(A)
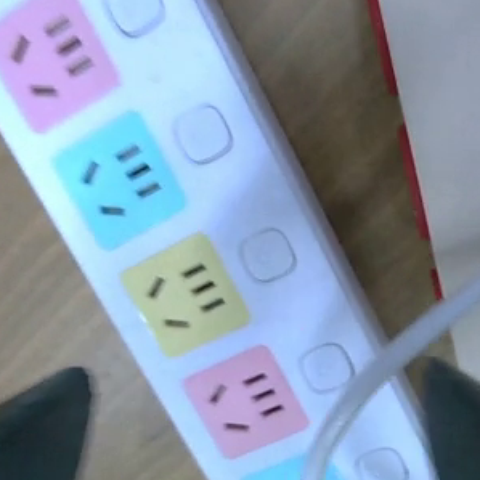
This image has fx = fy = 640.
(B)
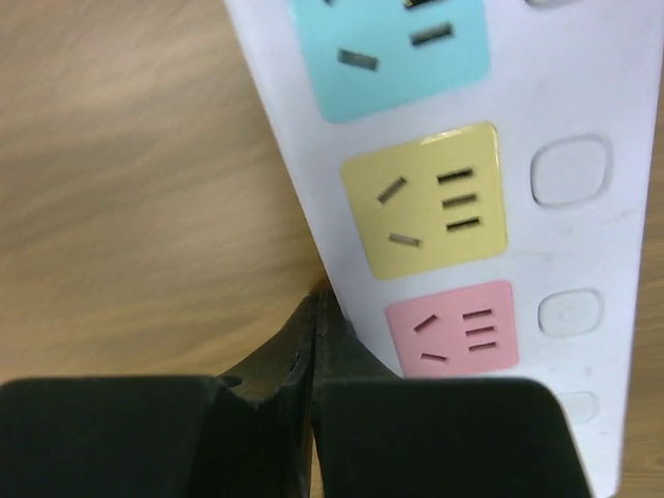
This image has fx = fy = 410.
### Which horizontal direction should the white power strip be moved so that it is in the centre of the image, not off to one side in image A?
Right.

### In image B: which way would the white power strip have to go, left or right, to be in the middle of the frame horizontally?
Left.

